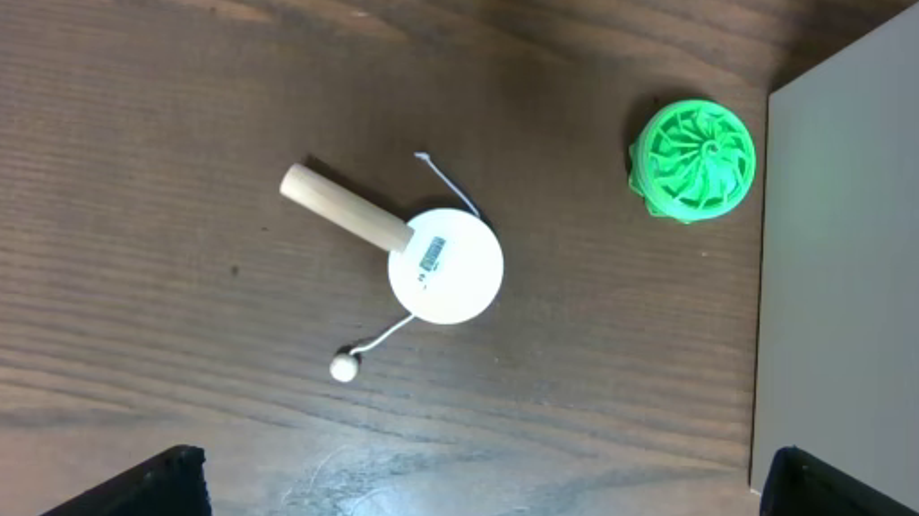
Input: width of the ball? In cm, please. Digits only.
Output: 5.3
